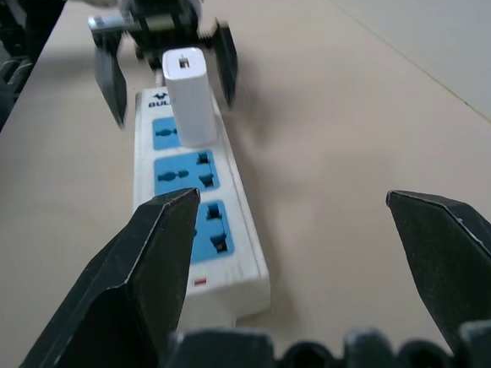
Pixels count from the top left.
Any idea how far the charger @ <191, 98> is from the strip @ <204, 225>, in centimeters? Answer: I'd say 6.9 cm.
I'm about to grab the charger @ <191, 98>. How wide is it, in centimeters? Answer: Probably around 2.4 cm.
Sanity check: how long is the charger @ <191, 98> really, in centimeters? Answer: 5.8 cm or so.
